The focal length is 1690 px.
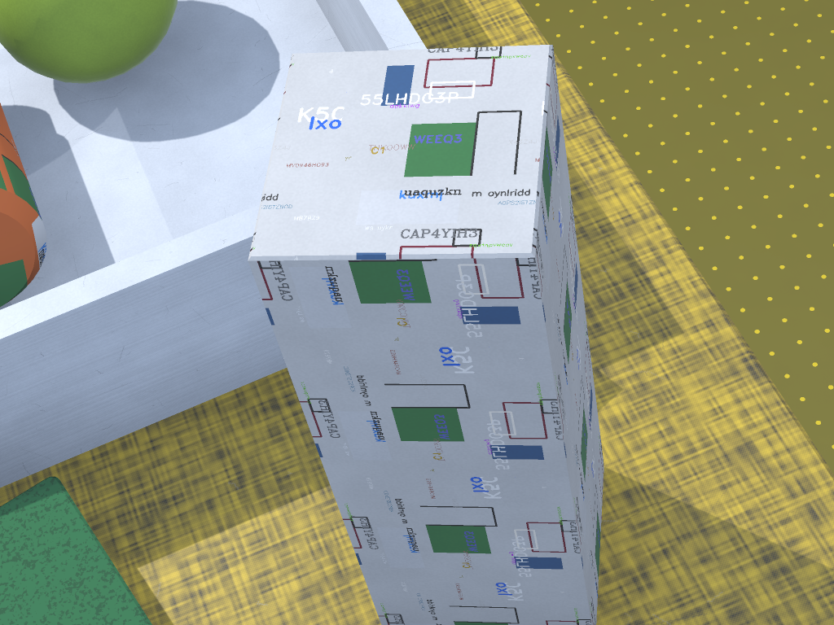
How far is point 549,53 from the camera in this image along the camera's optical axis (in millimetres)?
427

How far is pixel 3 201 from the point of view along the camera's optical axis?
2.063ft

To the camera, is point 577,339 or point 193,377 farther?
point 193,377

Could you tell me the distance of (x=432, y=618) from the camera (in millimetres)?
542

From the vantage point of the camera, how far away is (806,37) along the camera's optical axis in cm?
155.4

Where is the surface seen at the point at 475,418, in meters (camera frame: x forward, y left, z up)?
(0.446, -0.015, -0.028)

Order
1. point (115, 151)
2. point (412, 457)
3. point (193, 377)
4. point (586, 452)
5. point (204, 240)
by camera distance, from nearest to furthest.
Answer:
point (412, 457) < point (586, 452) < point (204, 240) < point (193, 377) < point (115, 151)

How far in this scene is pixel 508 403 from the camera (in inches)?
17.25

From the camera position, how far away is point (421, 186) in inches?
16.00

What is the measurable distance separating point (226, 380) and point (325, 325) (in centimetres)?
21.5

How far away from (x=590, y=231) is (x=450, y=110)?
24.2 centimetres

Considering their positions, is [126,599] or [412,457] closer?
[412,457]

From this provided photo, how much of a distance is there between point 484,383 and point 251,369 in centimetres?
21.2

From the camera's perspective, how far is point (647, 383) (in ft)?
1.992

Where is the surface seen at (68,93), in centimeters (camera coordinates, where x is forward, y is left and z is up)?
(74.2, 15.3, 9.6)

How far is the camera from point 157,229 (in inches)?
26.97

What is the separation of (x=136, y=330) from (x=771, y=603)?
0.768ft
